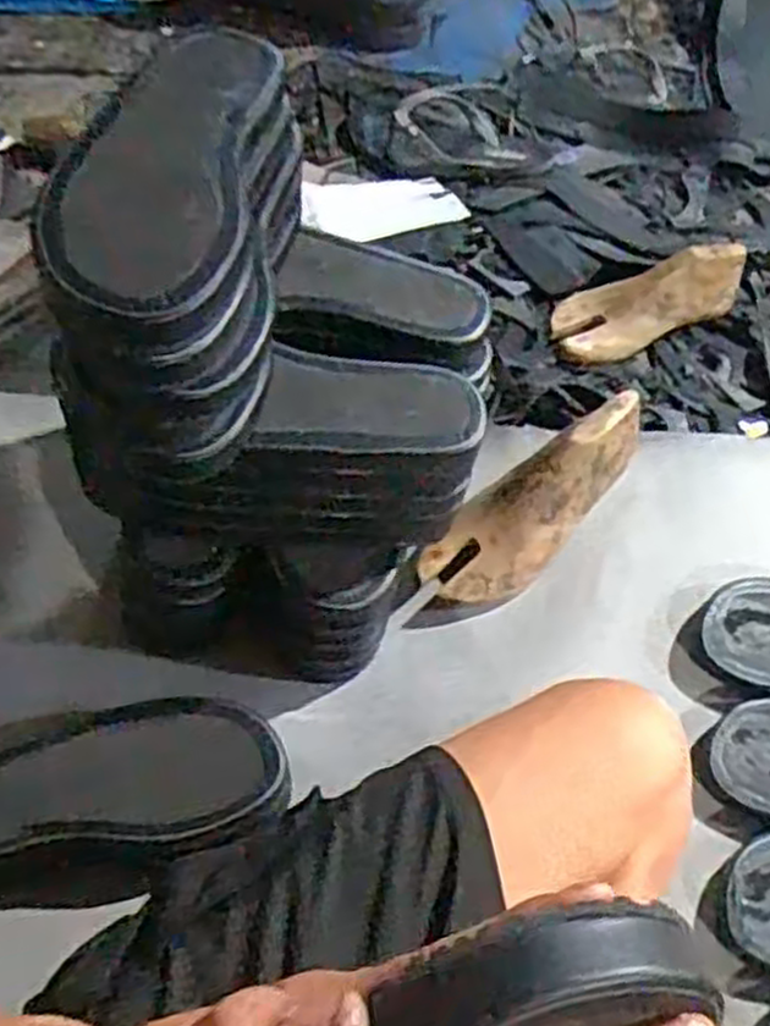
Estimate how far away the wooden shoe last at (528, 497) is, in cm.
77.4
